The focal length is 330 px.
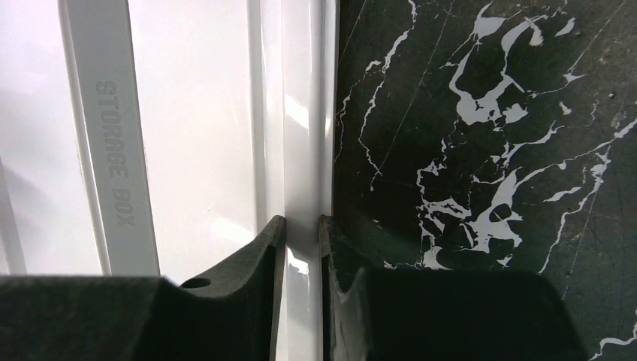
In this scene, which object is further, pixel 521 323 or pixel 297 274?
pixel 297 274

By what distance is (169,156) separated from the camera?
0.161m

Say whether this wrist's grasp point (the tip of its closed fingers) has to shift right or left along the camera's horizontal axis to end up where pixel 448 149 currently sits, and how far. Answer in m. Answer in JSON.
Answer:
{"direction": "right", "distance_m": 0.063}

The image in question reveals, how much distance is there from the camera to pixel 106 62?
0.154 m

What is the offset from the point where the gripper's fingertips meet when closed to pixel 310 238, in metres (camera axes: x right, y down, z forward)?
(0.004, 0.010, 0.015)

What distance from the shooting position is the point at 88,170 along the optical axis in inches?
7.02

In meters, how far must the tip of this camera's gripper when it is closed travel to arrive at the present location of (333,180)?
0.035

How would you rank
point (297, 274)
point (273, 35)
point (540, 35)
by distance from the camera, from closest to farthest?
point (540, 35) < point (273, 35) < point (297, 274)

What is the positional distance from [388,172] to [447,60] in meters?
0.055

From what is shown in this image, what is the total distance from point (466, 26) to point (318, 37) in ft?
0.205

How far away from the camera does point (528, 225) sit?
13.3 centimetres

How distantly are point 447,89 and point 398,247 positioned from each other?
8.0cm

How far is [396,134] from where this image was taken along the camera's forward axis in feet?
0.489

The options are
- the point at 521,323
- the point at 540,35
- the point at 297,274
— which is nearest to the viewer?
the point at 521,323

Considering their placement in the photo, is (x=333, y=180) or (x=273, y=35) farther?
(x=333, y=180)

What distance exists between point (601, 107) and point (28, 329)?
0.151 meters

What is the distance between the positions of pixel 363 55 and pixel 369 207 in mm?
74

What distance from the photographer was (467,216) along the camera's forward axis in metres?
0.145

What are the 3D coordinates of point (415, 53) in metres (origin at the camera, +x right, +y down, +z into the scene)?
(0.040, -0.054, 0.134)

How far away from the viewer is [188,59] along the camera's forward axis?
6.01 inches

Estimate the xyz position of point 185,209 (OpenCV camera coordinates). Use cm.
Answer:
(-6.9, 1.3, 16.7)

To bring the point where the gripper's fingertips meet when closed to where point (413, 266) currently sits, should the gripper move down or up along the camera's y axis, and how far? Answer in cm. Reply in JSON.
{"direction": "down", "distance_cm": 2.5}

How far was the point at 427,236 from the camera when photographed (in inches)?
6.20

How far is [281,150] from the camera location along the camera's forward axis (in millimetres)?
159

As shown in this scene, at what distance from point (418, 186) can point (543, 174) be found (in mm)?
49

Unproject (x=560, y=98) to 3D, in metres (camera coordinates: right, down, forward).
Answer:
(0.086, -0.030, 0.114)

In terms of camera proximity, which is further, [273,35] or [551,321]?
[273,35]
